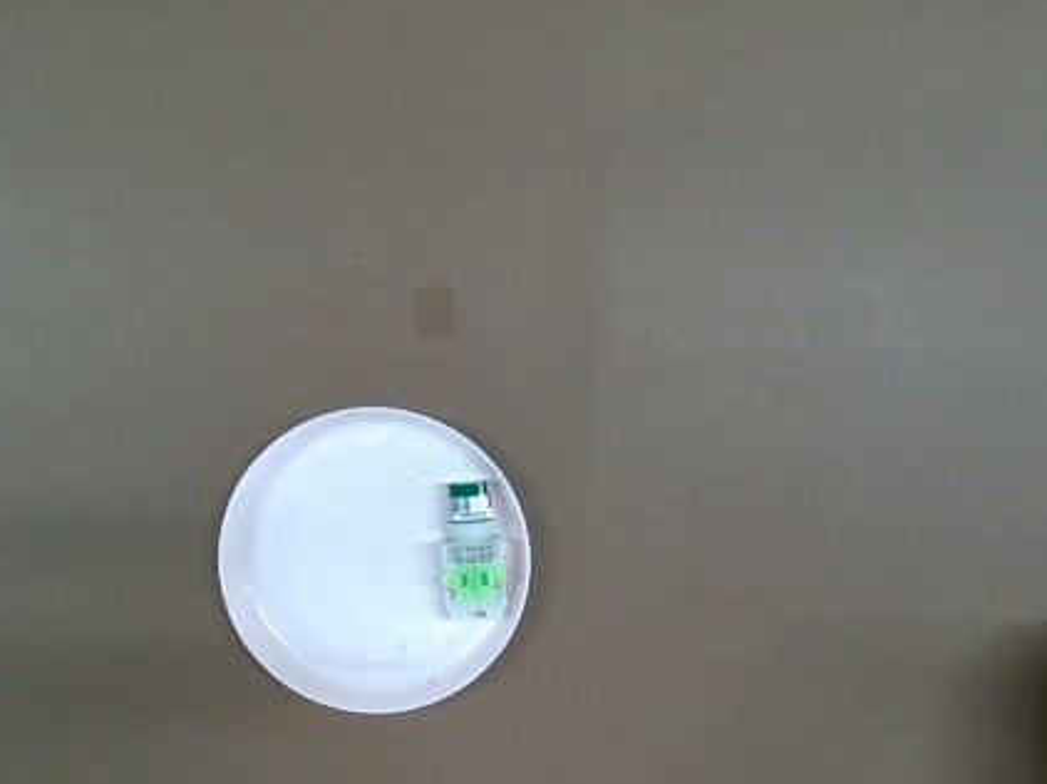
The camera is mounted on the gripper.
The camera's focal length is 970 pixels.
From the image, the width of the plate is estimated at 18.7 cm.
